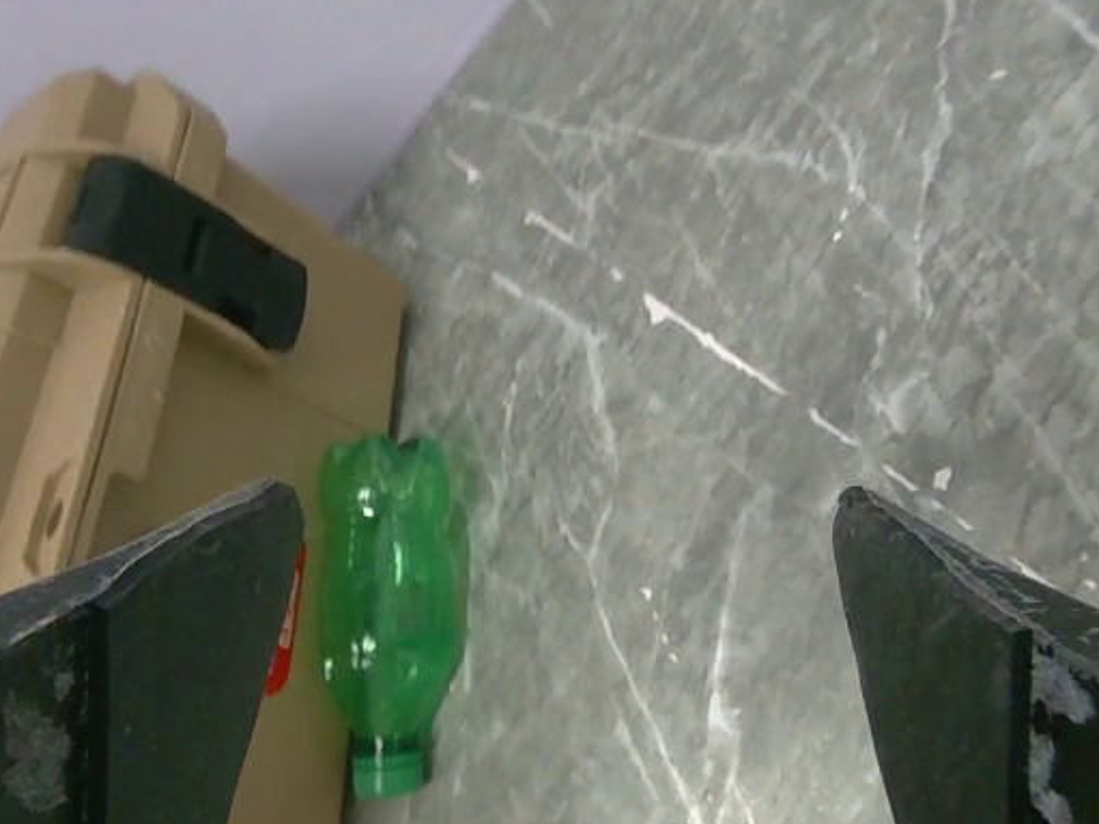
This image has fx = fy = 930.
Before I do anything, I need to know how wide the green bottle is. 6.3 cm
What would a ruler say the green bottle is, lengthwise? 15.4 cm
